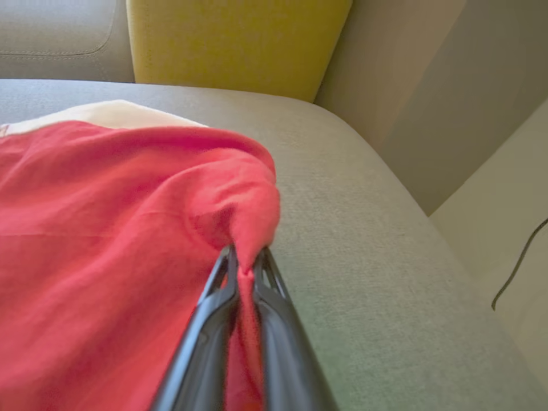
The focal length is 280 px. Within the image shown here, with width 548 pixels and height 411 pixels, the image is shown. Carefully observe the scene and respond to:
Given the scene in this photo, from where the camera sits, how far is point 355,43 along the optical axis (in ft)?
1.470

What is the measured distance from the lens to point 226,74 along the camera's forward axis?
42.5cm

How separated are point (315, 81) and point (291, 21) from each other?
95 millimetres

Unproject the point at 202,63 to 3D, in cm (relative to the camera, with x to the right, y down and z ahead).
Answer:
(-10.3, -20.4, 41.0)

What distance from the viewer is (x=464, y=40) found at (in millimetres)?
332

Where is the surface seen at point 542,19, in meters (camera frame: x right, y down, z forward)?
(0.275, -0.191, 0.318)

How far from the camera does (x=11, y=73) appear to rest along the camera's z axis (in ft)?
1.262

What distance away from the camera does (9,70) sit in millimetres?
384

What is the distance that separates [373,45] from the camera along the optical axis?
42.7 cm

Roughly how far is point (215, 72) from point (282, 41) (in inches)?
4.05

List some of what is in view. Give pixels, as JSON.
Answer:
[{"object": "garment", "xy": [74, 228]}]

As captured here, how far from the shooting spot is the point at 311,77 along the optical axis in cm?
46.0

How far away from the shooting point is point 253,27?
392mm
